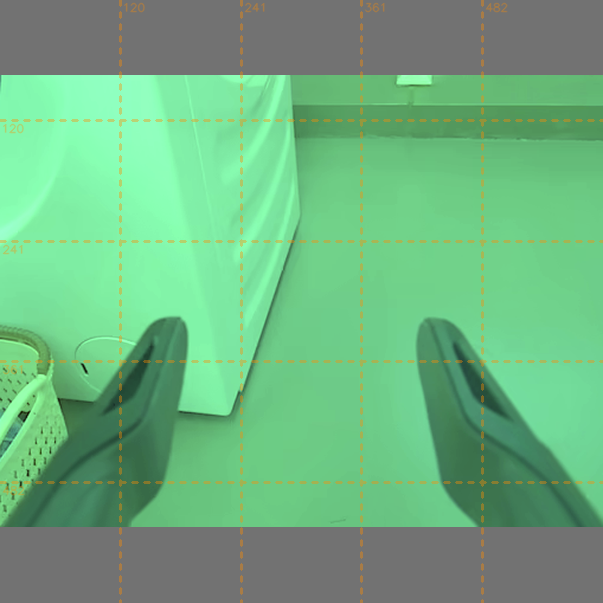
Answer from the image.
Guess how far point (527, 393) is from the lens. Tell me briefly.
I'd say 65.2 centimetres.
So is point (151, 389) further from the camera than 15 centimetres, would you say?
No
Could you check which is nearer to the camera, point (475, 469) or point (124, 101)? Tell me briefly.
point (475, 469)
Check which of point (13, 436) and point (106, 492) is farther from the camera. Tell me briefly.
Point (13, 436) sits farther back.
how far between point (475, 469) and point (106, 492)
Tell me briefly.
About 4.9 centimetres.
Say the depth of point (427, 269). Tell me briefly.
83.4 centimetres from the camera.
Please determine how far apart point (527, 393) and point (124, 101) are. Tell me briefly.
The distance is about 50.6 centimetres.
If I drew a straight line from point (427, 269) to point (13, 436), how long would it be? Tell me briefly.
About 55.4 centimetres, straight-line.
